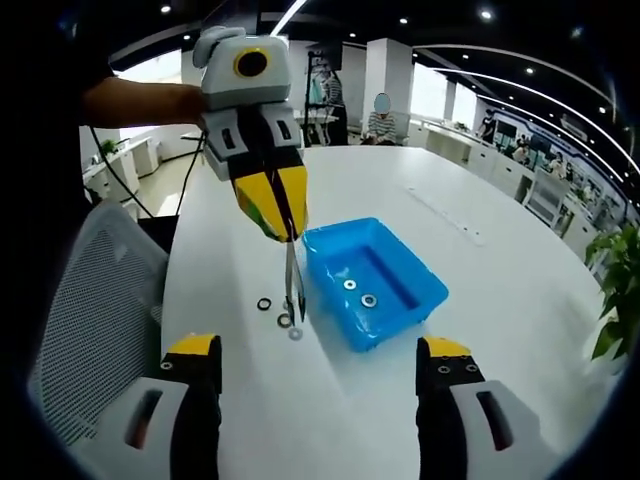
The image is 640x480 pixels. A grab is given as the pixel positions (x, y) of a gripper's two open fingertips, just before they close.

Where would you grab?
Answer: [[277, 255], [314, 289]]

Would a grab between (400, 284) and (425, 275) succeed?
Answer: Yes

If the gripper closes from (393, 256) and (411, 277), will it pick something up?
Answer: No

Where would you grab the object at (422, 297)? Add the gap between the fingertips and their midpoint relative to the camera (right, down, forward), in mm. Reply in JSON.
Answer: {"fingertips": [[304, 288], [341, 277]], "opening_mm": 49, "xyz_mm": [2, 46, 253]}

